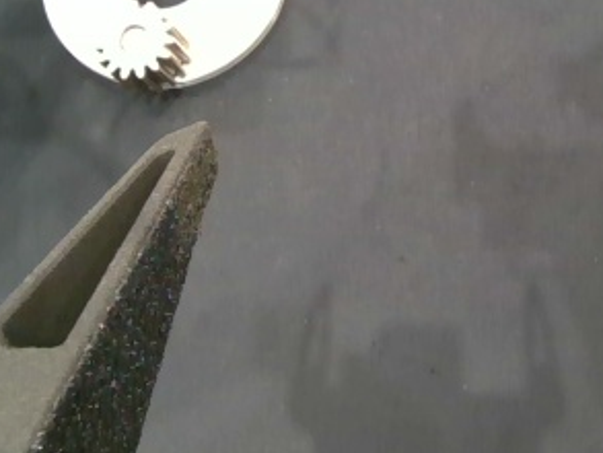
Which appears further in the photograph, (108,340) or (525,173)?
(525,173)

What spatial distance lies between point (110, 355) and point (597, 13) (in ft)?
1.111

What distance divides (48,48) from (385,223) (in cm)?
21.3

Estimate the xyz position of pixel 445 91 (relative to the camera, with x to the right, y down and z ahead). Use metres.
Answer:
(0.078, -0.073, 0.350)

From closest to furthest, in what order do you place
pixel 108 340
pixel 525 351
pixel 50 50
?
pixel 108 340 → pixel 525 351 → pixel 50 50

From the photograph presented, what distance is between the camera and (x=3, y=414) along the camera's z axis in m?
0.077

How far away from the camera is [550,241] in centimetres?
33.1

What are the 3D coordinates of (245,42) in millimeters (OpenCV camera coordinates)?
(-29, -100, 364)

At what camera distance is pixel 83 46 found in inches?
14.84

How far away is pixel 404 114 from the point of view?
1.155 feet

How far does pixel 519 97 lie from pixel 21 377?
0.312m

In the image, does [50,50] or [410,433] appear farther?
[50,50]

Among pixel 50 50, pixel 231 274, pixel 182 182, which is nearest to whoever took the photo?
pixel 182 182

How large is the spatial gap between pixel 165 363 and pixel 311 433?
8.2cm

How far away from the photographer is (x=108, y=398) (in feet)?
0.288

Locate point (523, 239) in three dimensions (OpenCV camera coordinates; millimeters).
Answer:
(115, 7, 334)

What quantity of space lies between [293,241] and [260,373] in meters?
0.068

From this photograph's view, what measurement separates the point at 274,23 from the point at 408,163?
0.109 meters

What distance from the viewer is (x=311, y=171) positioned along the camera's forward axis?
35.8cm

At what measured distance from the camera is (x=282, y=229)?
357 millimetres

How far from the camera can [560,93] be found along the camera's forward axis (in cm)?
33.8

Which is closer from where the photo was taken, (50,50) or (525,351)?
(525,351)

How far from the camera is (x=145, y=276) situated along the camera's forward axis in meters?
0.098
